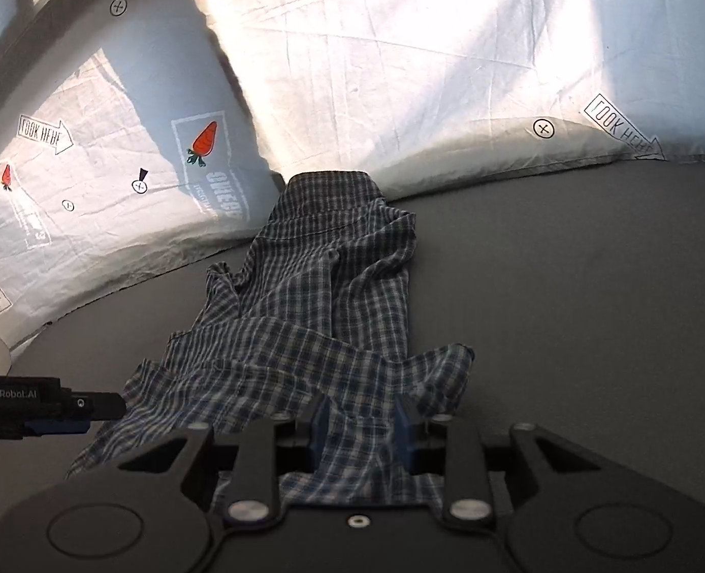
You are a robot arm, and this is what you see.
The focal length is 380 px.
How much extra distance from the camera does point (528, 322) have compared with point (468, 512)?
Depth difference is 20.9 cm.
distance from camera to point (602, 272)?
That's 27.0 cm.
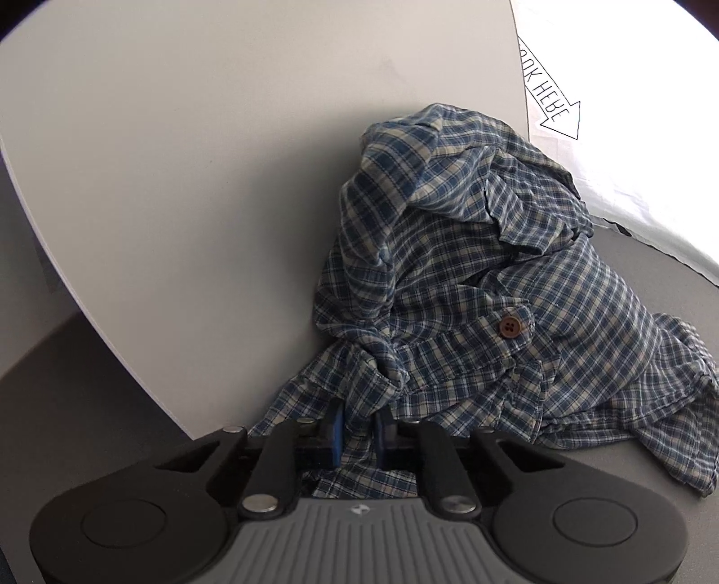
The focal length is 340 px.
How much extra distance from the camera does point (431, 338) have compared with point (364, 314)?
Depth difference is 2.9 cm.
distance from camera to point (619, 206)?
That's 30.1 cm.
